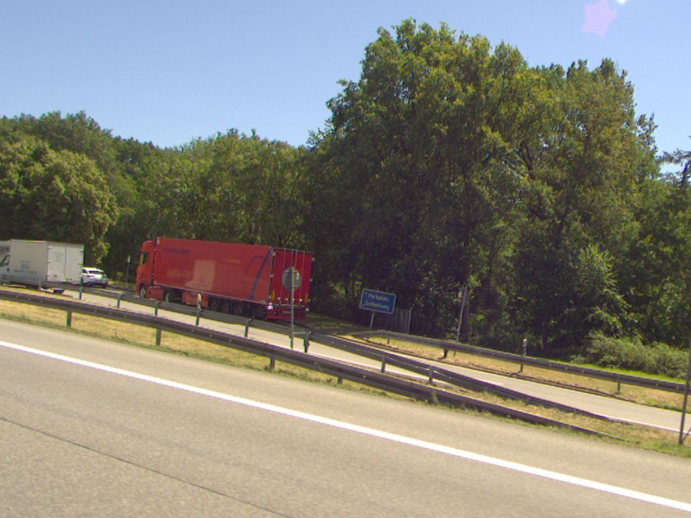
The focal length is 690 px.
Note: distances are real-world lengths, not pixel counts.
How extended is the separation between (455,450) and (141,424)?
369cm

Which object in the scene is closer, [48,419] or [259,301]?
[48,419]

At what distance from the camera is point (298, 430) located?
844 centimetres

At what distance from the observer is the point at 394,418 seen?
10342 mm

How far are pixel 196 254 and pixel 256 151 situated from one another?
33.3ft

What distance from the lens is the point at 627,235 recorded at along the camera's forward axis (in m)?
39.6

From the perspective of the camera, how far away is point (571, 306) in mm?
37016

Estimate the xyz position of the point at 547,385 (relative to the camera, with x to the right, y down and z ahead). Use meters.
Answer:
(6.75, 4.05, 21.97)

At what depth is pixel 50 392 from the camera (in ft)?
30.7

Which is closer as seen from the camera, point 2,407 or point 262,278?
point 2,407

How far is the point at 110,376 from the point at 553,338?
112 ft

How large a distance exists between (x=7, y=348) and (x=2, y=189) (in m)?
73.9

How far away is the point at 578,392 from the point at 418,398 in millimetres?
10035

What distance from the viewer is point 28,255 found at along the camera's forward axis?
145 feet

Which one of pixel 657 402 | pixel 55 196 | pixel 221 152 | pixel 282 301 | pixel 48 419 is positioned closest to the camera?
pixel 48 419

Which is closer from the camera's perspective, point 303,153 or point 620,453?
point 620,453

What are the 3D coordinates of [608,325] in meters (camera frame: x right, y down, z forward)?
(14.19, 3.37, 35.20)

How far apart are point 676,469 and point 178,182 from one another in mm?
54613

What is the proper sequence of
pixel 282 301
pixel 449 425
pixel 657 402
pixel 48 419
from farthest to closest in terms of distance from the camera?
pixel 282 301 → pixel 657 402 → pixel 449 425 → pixel 48 419

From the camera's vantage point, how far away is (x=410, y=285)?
4275 centimetres

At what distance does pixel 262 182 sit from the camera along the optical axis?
4641 centimetres

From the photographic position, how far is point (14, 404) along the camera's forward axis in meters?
8.33

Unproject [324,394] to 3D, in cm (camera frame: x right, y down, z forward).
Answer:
(-35, 236, 1249)
